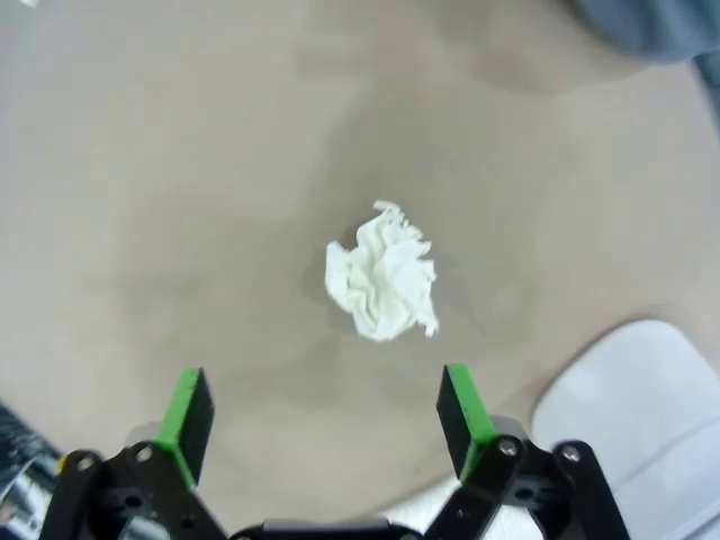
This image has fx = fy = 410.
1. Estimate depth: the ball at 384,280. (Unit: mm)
188 mm
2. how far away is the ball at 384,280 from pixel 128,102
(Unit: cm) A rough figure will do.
15 cm
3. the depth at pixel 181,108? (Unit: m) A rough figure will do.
0.17 m
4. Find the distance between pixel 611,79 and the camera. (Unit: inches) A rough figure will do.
6 in
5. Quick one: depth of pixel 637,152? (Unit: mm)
168 mm
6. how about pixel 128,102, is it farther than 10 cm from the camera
yes
